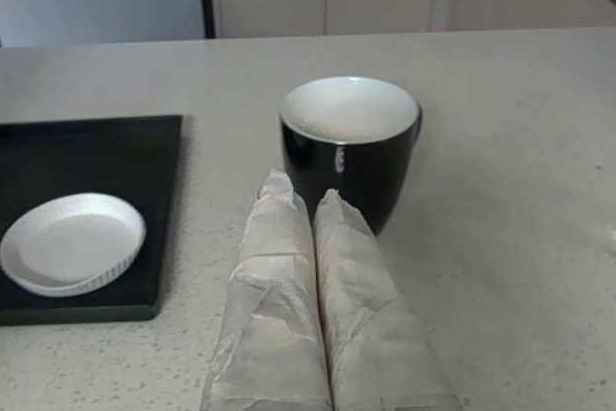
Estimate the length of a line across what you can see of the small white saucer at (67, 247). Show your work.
Actual span ~ 9.6 cm
Edges: (6, 274), (140, 216)
Apparent span = sqrt((140 - 6)**2 + (274 - 216)**2) = 146 px
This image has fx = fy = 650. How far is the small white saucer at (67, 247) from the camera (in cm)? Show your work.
Depth = focal length * actual span / apparent span = 650 * 9.6 / 146 = 42.7 cm
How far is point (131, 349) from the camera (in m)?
0.376
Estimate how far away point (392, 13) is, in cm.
170.7
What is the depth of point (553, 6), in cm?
108.1
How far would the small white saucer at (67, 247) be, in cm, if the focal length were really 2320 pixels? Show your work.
Depth = focal length * actual span / apparent span = 2320 * 9.6 / 146 = 152.5 cm
